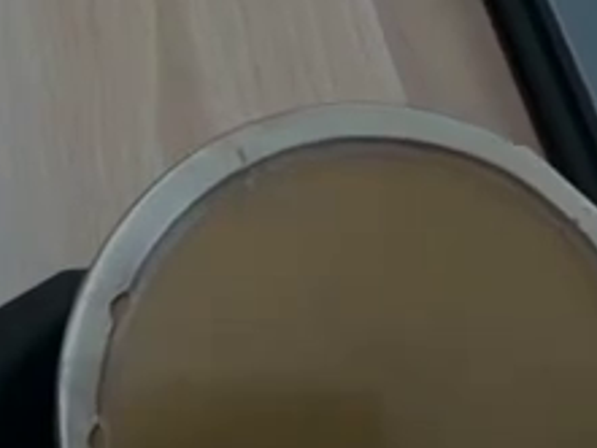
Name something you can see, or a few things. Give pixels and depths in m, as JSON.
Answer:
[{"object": "lid", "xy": [376, 376], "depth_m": 0.087}]

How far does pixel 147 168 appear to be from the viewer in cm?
20.5

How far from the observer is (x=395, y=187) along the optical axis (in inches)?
3.50

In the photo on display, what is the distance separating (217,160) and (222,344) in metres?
0.018

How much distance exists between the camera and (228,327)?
8.6cm

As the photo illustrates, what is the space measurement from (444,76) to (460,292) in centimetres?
31.2

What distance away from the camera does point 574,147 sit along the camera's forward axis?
36.8 cm

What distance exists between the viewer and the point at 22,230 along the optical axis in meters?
0.198

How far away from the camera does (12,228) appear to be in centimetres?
19.7

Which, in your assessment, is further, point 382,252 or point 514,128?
point 514,128

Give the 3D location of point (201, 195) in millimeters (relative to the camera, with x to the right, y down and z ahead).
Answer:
(-10, -3, 87)

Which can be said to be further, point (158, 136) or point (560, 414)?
point (158, 136)

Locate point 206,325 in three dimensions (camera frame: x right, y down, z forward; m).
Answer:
(-0.009, 0.010, 0.086)

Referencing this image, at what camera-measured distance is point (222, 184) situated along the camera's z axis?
0.287ft

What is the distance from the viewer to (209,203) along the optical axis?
87 millimetres

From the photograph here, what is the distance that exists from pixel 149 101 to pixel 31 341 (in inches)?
5.28

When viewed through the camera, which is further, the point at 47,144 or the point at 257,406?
the point at 47,144

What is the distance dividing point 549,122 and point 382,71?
178 mm
